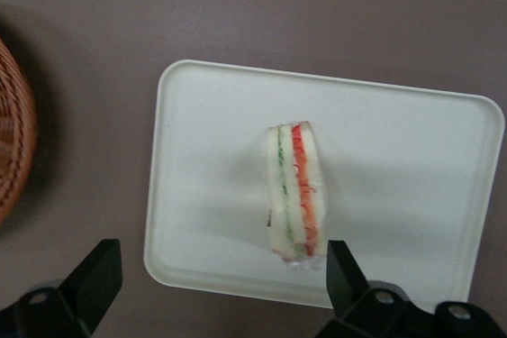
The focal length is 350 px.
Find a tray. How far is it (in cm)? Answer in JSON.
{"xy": [205, 137], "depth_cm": 39.9}
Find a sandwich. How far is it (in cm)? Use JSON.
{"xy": [297, 189], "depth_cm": 33.8}
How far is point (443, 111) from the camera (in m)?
0.382
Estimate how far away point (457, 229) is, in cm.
39.6
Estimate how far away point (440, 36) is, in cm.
37.3
